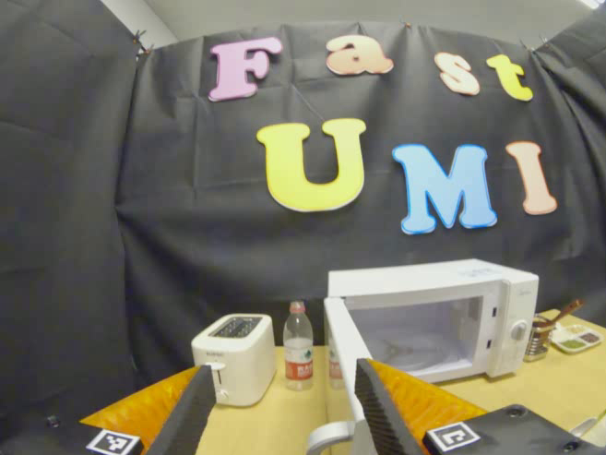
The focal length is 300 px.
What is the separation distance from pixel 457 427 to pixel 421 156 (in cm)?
94.7

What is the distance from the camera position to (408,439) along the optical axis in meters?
0.067

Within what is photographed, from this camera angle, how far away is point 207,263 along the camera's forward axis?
0.850 m

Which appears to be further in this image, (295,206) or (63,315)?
(295,206)

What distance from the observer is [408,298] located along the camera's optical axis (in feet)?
1.591

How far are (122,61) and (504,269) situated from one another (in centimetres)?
146.5

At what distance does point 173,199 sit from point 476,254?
999 millimetres

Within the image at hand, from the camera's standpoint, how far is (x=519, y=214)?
0.848 m

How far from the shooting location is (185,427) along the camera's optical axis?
81 millimetres

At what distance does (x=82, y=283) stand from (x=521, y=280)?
1.051m

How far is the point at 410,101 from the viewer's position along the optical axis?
3.023 ft

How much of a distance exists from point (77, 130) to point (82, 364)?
0.764m

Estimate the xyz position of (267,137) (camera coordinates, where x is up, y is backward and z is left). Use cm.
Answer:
(32.6, -90.0, 11.2)

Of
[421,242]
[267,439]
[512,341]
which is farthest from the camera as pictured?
[421,242]

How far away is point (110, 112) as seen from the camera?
0.790m

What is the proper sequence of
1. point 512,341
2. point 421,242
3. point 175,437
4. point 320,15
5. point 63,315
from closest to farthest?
1. point 175,437
2. point 512,341
3. point 63,315
4. point 421,242
5. point 320,15

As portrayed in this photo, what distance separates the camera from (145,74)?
926 millimetres

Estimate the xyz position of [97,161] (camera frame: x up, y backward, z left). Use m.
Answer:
(0.240, -0.738, 0.638)

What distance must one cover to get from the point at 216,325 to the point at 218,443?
31.1 cm

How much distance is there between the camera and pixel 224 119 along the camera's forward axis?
0.918m

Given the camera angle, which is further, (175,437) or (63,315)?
(63,315)

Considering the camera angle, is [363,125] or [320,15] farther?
[320,15]

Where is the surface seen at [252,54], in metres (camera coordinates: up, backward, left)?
(0.803, -1.000, 0.191)
